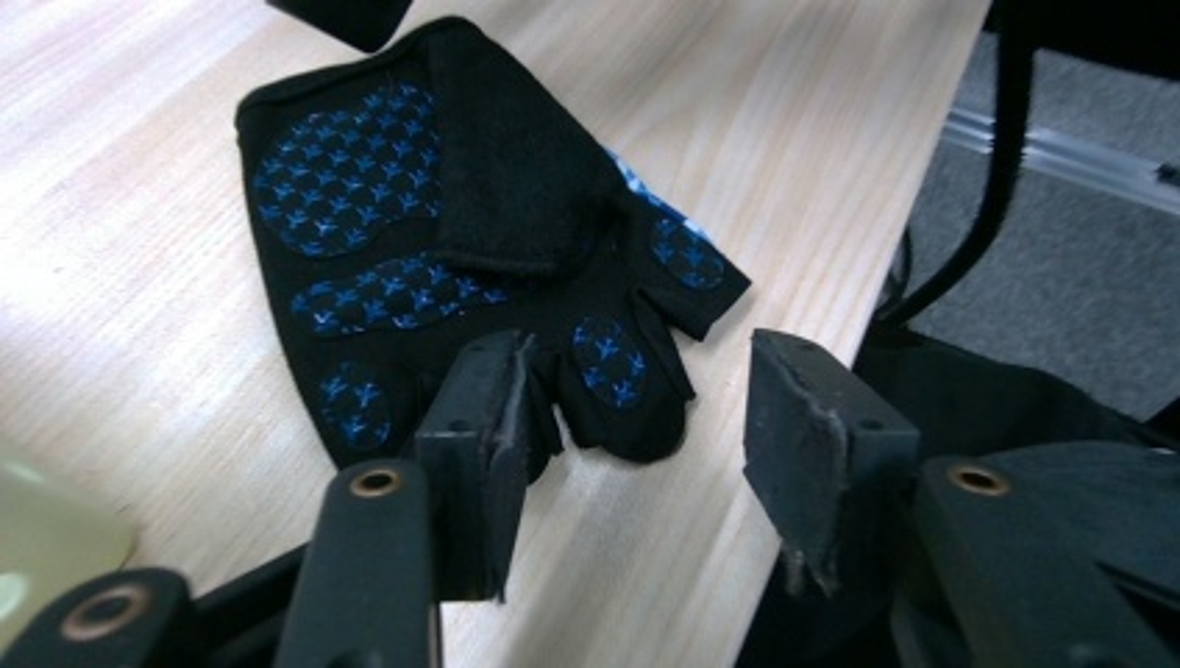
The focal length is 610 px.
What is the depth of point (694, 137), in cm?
16.0
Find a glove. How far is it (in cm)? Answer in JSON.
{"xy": [452, 224], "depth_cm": 13.1}
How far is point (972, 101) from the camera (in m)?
1.002
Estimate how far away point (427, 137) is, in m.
0.146
